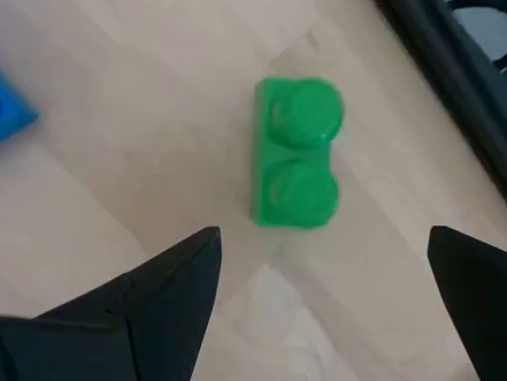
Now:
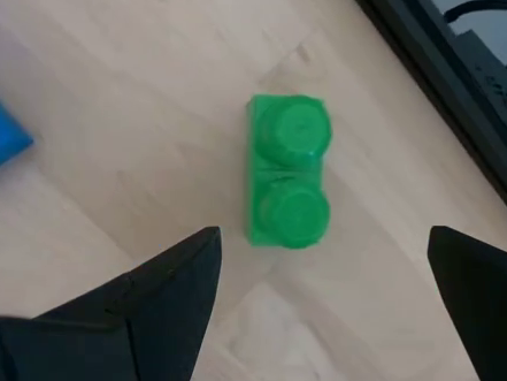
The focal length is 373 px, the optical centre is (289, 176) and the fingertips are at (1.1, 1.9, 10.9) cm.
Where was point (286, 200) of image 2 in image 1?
[296, 182]
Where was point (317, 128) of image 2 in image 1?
[330, 112]
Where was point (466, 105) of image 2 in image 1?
[469, 96]
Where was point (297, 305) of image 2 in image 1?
[300, 288]
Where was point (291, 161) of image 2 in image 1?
[302, 144]
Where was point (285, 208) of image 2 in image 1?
[294, 190]
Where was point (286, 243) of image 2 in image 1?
[294, 224]
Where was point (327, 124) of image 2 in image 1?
[339, 109]
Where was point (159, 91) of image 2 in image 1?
[168, 70]
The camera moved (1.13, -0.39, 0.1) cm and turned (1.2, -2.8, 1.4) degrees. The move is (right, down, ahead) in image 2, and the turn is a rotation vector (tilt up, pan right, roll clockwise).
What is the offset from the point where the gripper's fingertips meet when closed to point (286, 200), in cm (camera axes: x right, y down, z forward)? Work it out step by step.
In image 1: (296, 182)
Lens distortion: small
Corrected for the turn = (296, 182) rotated by (-1.2, 2.8, -1.4) degrees = (315, 189)
Shift in x = 315 - 286 = 29 px
Pixels from centre = 315 - 289 = 26 px
Depth = (focal length · move right - pixels from centre · move ahead) / shift = (373 · 1.13 - 26 · 0.1) / 29 = (421.49 - 2.6) / 29 = 418.89 / 29 = 14.4 cm
Right of the camera = (x - centre x) · depth / focal length = (286 - 289) · 14.4 / 373 = -0.1 cm
Down from the camera = (y - centre y) · depth / focal length = (200 - 176) · 14.4 / 373 = 0.9 cm
Offset = (right, down, depth) - fingertips = (-0.1, 0.9, 14.4) - (1.1, 1.9, 10.9) = (-1.2, -1.0, 3.5) cm
Between the fingers? no
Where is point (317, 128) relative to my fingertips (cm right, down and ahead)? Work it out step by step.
In image 1: (330, 112)
Lens distortion: small
Corrected for the turn = (330, 112) rotated by (-1.2, 2.8, -1.4) degrees = (347, 118)
Shift in x = 347 - 317 = 30 px
Pixels from centre = 347 - 289 = 58 px
Depth = (focal length · move right - pixels from centre · move ahead) / shift = (373 · 1.13 - 58 · 0.1) / 30 = (421.49 - 5.8) / 30 = 415.69 / 30 = 13.9 cm
Right of the camera = (x - centre x) · depth / focal length = (317 - 289) · 13.9 / 373 = 1.0 cm
Down from the camera = (y - centre y) · depth / focal length = (128 - 176) · 13.9 / 373 = -1.8 cm
Offset = (right, down, depth) - fingertips = (1.0, -1.8, 13.9) - (1.1, 1.9, 10.9) = (-0.1, -3.7, 3.0) cm
Between the fingers? no
